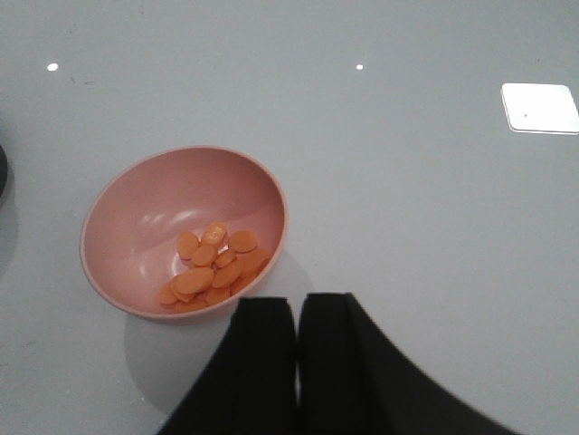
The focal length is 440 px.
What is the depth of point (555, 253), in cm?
33.1
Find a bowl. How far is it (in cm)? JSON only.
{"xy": [184, 189], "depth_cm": 34.7}
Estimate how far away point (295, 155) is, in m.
0.401
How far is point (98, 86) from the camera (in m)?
0.474
